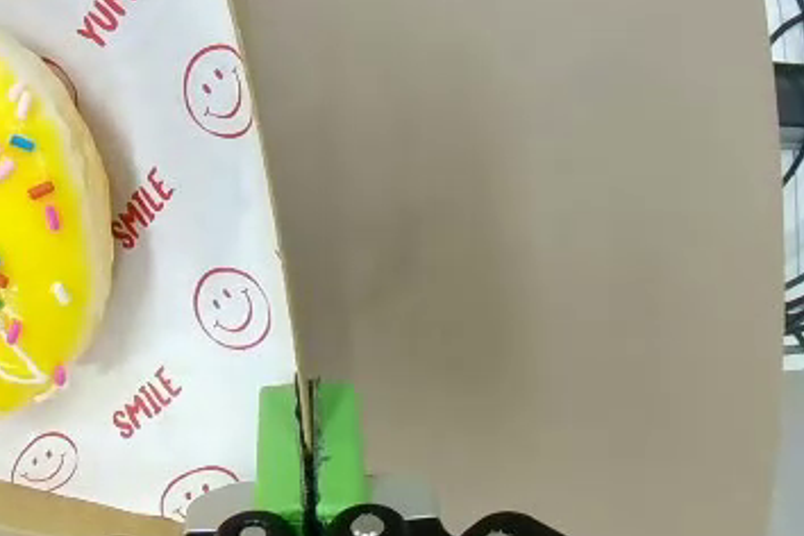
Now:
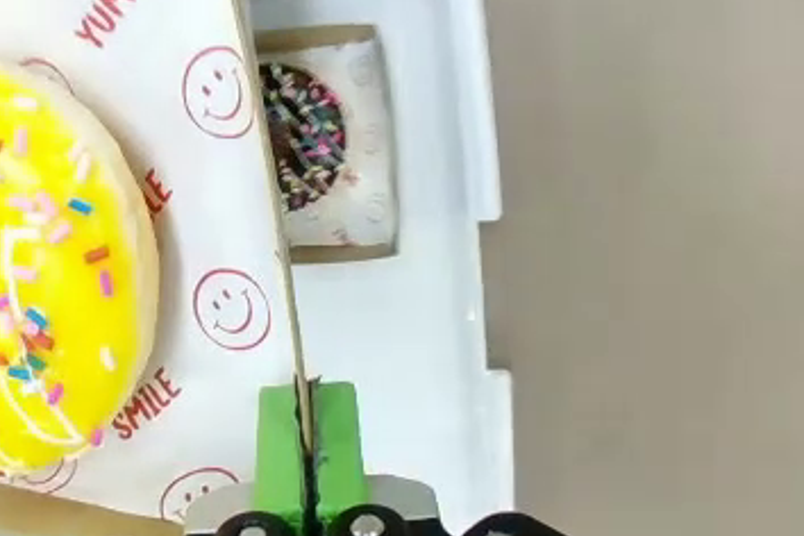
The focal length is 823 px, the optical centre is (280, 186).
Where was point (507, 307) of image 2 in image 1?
[260, 69]
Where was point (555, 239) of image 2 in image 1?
out of view
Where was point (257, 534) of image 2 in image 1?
on the gripper
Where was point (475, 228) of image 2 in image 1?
out of view
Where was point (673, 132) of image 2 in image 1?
out of view
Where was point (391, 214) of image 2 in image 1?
out of view
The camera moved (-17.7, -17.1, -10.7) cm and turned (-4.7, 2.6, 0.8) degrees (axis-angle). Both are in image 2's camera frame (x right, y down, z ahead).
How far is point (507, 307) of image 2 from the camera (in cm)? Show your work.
Match in image 1: (260, 69)
Lens distortion: small
Without the rotation = (260, 69) rotated by (4.7, -2.6, -0.8) degrees = (220, -1)
Disparity in y = -1 − 307 = -308 px
Pixels from centre = -1 − 186 = -187 px
Depth = (focal length × move down − pixels from centre × move ahead) / disparity = (823 × (-17.1) − (-187) × (-10.7)) / (-308) = (-14073.3 − 2000.9) / (-308) = -16074.2 / (-308) = 52.2 cm
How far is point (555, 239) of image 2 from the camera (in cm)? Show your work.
Match in image 1: out of view, so can't triangulate
Estimated depth ≈ 50.0 cm
